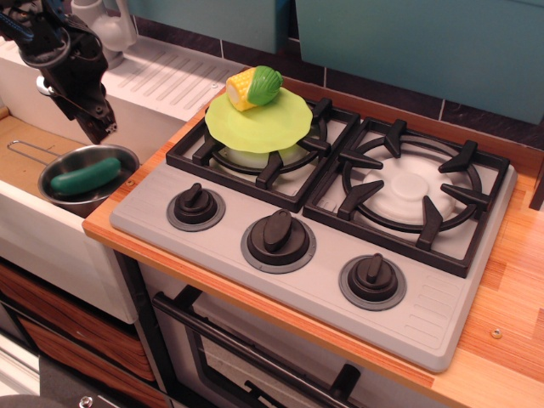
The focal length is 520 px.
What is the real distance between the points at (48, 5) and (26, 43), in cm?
4.2
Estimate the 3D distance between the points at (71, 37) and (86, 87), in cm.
4.7
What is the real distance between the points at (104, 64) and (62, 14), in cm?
6.3
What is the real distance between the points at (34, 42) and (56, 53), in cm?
1.9
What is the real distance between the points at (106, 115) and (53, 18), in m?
0.100
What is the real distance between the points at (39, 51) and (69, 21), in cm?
3.8
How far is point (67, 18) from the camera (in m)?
0.417
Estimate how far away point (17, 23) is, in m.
0.374
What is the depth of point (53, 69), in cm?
41.4
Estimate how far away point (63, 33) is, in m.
0.410
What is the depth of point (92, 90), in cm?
44.5
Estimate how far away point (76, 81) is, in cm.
44.4
